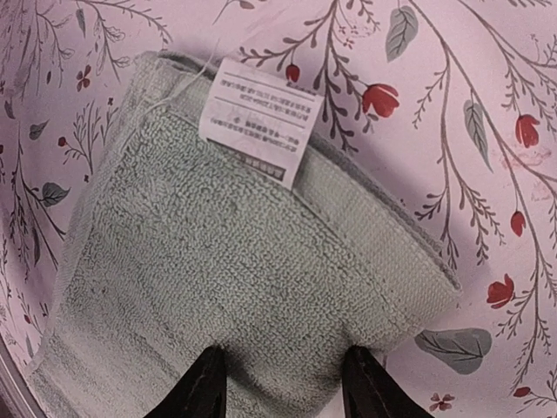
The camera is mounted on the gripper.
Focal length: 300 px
The camera's distance to the spot at pixel column 182, row 129 comes out to 89 millimetres.
From the towel at column 236, row 270 to the spot at pixel column 498, row 124 it is 97 millimetres.
The range from the camera to the towel at column 236, row 270 is 89 millimetres.
From the spot at pixel column 237, row 143 to the spot at pixel column 182, row 129 it is 24 millimetres.
Depth-wise, the spot at pixel column 80, row 232 exceeds the spot at pixel column 498, row 124 by 38 millimetres.
